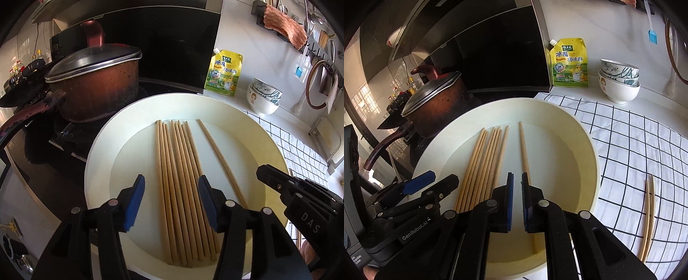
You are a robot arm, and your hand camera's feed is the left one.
depth of the yellow seasoning pouch seen at 223,73 (cm): 41.0
depth margin pixel 196,54 over pixel 98,138 (cm): 19.6
the yellow seasoning pouch seen at 223,73–the brown lidded pot seen at 94,86 distance (cm): 43.8
